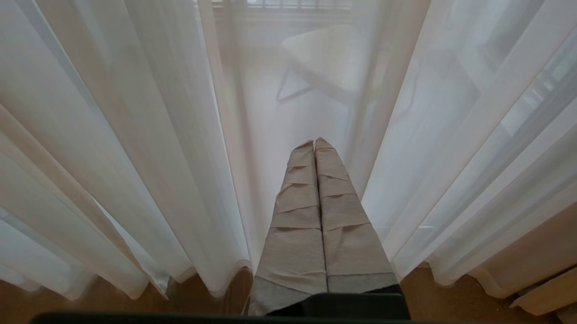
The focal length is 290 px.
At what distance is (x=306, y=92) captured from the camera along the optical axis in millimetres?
537

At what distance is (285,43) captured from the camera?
48.1 centimetres

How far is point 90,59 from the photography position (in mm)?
425

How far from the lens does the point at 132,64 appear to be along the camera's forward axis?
0.465 m

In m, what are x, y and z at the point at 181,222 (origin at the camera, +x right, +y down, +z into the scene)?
(-0.284, 0.156, 0.759)

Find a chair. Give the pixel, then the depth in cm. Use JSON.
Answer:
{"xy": [324, 63], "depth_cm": 49.4}

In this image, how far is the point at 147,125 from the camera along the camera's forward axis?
0.547m

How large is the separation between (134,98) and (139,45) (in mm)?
98

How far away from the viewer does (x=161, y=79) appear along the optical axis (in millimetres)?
489

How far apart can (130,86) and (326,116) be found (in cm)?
35.0

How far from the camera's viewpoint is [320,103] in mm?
546

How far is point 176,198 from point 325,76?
1.485 feet

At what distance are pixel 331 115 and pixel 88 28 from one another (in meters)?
0.408

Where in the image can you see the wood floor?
(202,292)

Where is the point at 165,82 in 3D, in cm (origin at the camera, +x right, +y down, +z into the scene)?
(-21.3, -13.8, 49.2)

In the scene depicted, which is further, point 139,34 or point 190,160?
point 190,160

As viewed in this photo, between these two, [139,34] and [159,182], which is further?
[159,182]

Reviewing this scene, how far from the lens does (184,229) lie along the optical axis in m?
0.775
